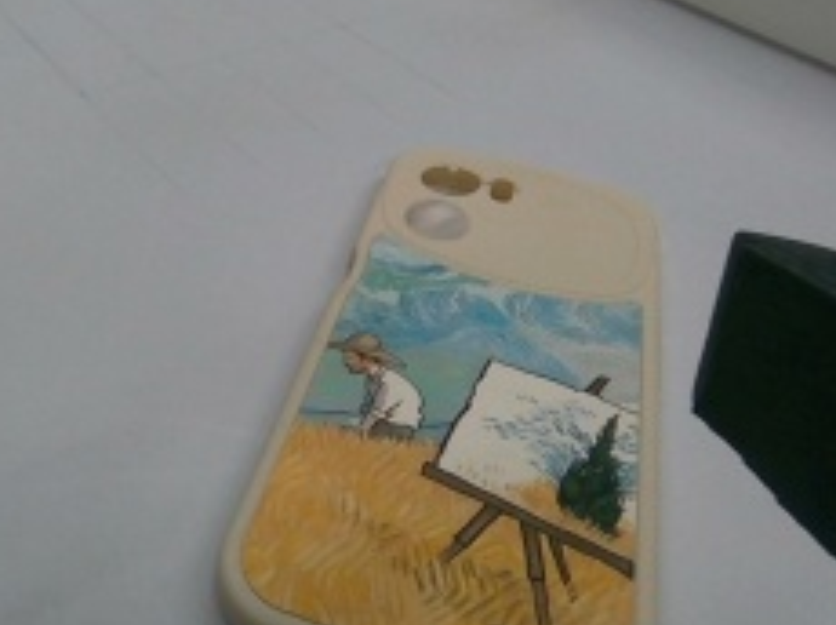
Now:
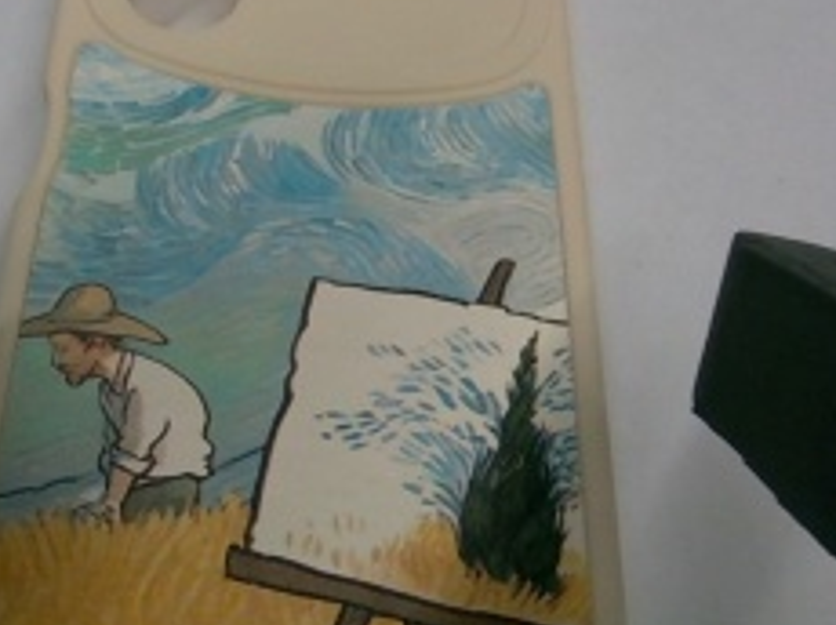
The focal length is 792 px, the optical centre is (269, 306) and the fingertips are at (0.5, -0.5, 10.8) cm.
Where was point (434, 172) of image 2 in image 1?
[567, 328]
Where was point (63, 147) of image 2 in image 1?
[362, 275]
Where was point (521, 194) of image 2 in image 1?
[618, 350]
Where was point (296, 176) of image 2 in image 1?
[487, 313]
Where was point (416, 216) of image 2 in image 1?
[552, 345]
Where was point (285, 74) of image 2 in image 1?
[487, 268]
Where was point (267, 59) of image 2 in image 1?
[478, 260]
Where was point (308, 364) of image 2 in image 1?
[481, 394]
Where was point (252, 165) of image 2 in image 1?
[463, 303]
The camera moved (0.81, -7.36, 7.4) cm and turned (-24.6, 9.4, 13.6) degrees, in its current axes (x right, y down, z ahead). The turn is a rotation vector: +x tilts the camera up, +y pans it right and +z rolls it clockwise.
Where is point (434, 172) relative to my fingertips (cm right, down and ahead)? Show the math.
In image 1: (567, 328)
Lens distortion: small
Corrected for the turn = (567, 328) rotated by (24.6, -9.4, -13.6) degrees = (402, -82)
Parallax in y = -82 - 172 = -254 px
Pixels from centre = -82 - 306 = -388 px
Depth = (focal length * move down - pixels from centre * move ahead) / parallax = (792 * (-7.36) - (-388) * 7.4) / (-254) = (-5829.12 - (-2871.2)) / (-254) = -2957.92 / (-254) = 11.6 cm
Right of the camera = (x - centre x) * depth / focal length = (434 - 269) * 11.6 / 792 = 2.4 cm
Down from the camera = (y - centre y) * depth / focal length = (172 - 306) * 11.6 / 792 = -2.0 cm
Offset = (right, down, depth) - fingertips = (2.4, -2.0, 11.6) - (0.5, -0.5, 10.8) = (1.9, -1.5, 0.8) cm
Is that point where the fingertips would close? maybe
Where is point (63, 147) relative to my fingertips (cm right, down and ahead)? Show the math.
In image 1: (362, 275)
Lens distortion: small
Corrected for the turn = (362, 275) rotated by (24.6, -9.4, -13.6) degrees = (179, -99)
Parallax in y = -99 - 147 = -246 px
Pixels from centre = -99 - 306 = -405 px
Depth = (focal length * move down - pixels from centre * move ahead) / parallax = (792 * (-7.36) - (-405) * 7.4) / (-246) = (-5829.12 - (-2997)) / (-246) = -2832.12 / (-246) = 11.5 cm
Right of the camera = (x - centre x) * depth / focal length = (63 - 269) * 11.5 / 792 = -3.0 cm
Down from the camera = (y - centre y) * depth / focal length = (147 - 306) * 11.5 / 792 = -2.3 cm
Offset = (right, down, depth) - fingertips = (-3.0, -2.3, 11.5) - (0.5, -0.5, 10.8) = (-3.5, -1.8, 0.7) cm
Is that point where the fingertips would close? maybe
